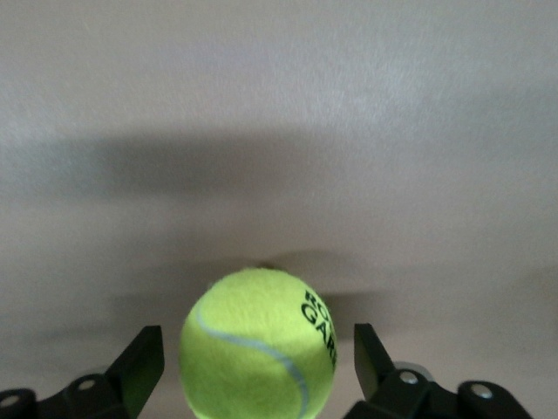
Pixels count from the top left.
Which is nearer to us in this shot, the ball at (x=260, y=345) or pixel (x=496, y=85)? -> The ball at (x=260, y=345).
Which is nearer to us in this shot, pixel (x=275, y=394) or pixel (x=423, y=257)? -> Pixel (x=275, y=394).
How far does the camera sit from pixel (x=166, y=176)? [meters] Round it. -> 0.15 m.
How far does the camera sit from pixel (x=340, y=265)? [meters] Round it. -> 0.17 m.
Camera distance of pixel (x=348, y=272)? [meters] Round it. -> 0.17 m.
